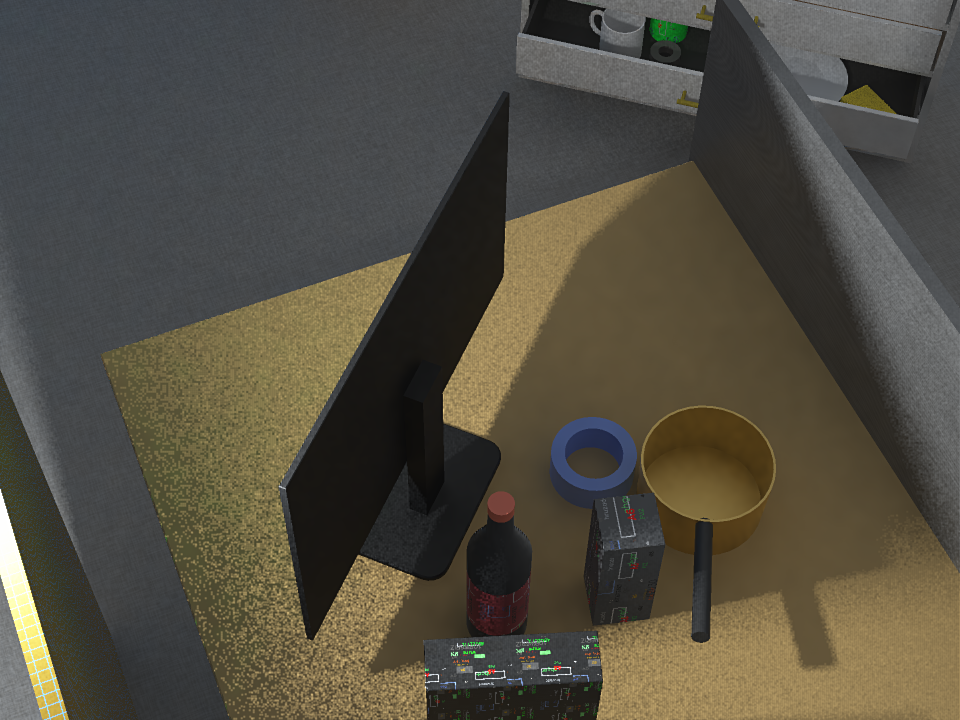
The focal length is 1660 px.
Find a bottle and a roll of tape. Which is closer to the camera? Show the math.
Bottle: pixel (498, 573), depth: about 188.8 cm
Roll of tape: pixel (595, 438), depth: about 219.3 cm
Depths: 188.8 < 219.3
Closer: bottle
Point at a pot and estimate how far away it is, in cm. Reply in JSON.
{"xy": [708, 484], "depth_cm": 217.7}
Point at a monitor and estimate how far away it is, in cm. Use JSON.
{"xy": [405, 405], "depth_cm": 193.8}
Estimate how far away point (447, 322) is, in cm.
200.9
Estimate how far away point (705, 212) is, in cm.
243.9
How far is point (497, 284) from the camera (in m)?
2.195
